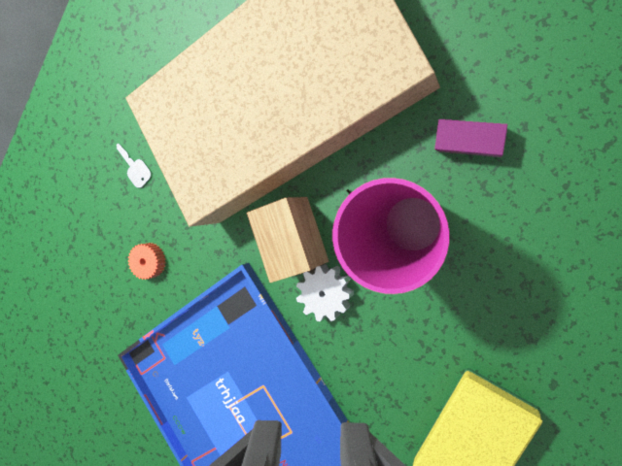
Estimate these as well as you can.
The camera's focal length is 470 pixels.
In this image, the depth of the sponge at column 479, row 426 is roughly 0.357m.
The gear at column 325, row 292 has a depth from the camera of 0.399m.
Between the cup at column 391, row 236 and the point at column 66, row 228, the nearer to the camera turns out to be the cup at column 391, row 236.
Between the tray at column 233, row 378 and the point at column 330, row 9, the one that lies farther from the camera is the tray at column 233, row 378.
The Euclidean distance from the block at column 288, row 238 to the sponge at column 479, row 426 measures 0.206m.
